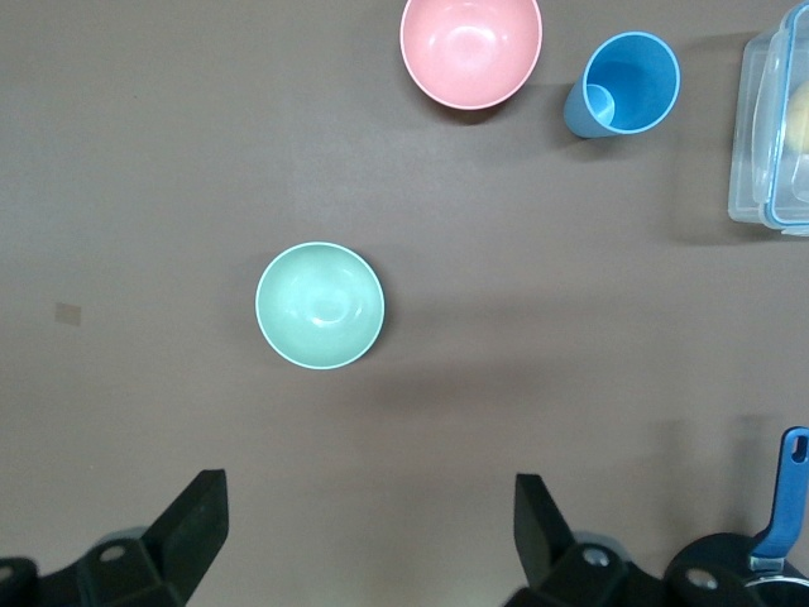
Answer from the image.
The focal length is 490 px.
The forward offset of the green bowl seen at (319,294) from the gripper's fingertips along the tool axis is 15.7 in.
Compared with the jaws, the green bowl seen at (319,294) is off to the left.
